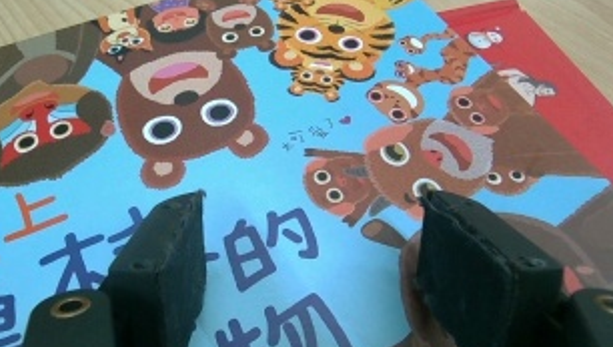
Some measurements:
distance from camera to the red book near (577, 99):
0.158 meters
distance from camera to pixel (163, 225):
0.077 meters
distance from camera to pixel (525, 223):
0.118 meters
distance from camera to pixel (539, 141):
0.134 meters
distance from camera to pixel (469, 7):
0.188 meters
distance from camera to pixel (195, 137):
0.131 meters
